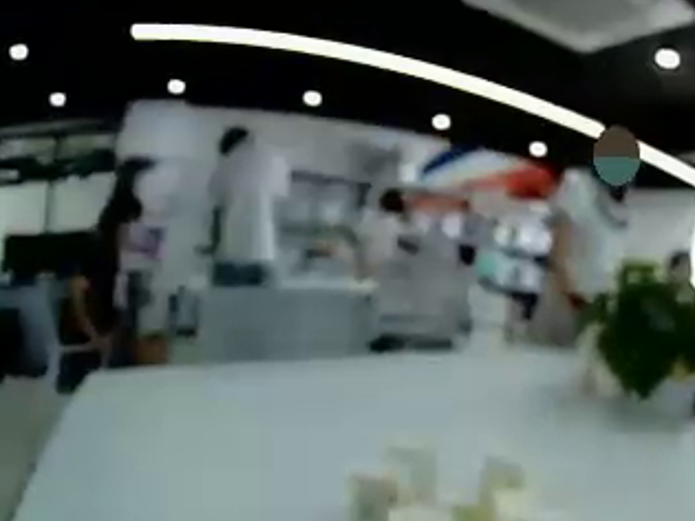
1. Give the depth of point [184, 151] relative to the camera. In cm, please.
Somewhere near 470.7 centimeters.
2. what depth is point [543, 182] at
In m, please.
Close to 5.864 meters.
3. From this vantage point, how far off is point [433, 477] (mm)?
Maybe 431 millimeters.
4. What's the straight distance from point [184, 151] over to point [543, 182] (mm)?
That's roughly 4473 millimeters.
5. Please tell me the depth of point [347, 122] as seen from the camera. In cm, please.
Looks like 523.8 centimeters.
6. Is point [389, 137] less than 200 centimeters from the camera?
no
